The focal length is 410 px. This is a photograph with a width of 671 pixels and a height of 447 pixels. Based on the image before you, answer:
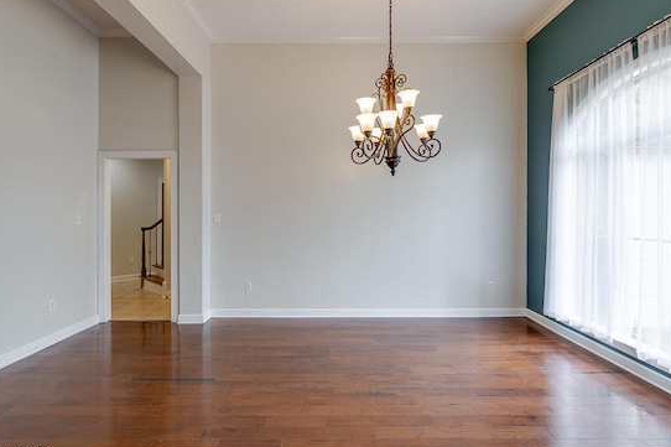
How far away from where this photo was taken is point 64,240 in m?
4.50

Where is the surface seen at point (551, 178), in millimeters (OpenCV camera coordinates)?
(2360, -490, 4471)

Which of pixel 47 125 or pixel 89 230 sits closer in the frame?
pixel 47 125

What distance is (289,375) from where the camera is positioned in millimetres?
3456

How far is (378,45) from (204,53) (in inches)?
86.7

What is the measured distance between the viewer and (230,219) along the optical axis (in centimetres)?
530

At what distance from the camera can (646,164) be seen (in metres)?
3.15

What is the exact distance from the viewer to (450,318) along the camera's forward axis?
206 inches

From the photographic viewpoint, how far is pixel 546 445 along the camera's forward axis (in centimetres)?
246

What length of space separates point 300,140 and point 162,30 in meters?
2.04

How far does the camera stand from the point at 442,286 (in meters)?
5.34

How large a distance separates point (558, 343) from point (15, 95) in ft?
19.2

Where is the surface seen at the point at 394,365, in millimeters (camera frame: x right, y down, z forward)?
(524, 1268, 3678)

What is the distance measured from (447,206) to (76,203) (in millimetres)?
4517

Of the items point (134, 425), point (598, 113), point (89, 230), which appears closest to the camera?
point (134, 425)

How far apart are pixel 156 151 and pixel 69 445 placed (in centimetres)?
354

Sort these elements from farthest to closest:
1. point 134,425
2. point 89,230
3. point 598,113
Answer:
point 89,230 > point 598,113 > point 134,425

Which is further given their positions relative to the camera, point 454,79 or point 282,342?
point 454,79

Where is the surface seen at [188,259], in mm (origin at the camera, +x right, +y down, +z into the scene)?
(-1815, 442, 5031)

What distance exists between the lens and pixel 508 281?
17.6ft

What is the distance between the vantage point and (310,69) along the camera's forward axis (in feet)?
17.2

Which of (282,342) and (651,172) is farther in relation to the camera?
(282,342)

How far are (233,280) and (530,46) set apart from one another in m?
4.85
